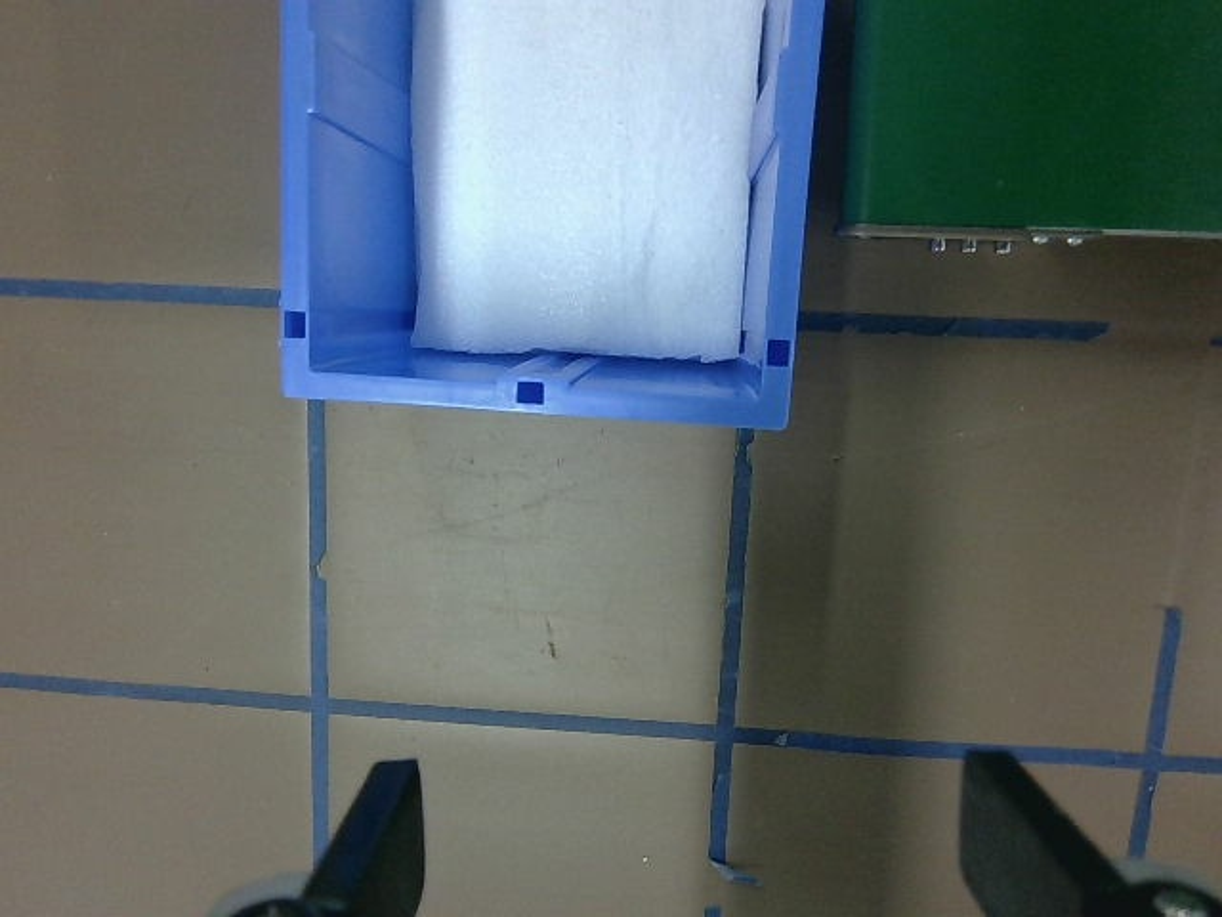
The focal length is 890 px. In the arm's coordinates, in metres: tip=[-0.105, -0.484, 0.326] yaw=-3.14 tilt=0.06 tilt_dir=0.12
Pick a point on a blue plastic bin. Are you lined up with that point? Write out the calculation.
Blue plastic bin: at (350, 211)
Going straight down, the gripper lands at: (680, 492)
Gap right in the picture ~ -0.140 m
Gap up in the picture ~ 0.139 m
Picture right, in the arm's axes = (cos(yaw), sin(yaw)) = (cos(-3.14), sin(-3.14)) = (-1.000, -0.002)
Picture up, in the arm's axes = (-sin(yaw), cos(yaw)) = (0.002, -1.000)
Move = gap right * picture right + gap up * picture up = -0.140 * (-1.000, -0.002) + 0.139 * (0.002, -1.000) = (0.140, -0.139) m
Goal = tip + move = (-0.105, -0.484) + (0.140, -0.139) = (0.035, -0.623) m
Distance to move = sqrt(0.140**2 + (-0.139)**2) = 0.197 m
Lined up (within 0.02 m)? 0.197 >= 0.02, so no
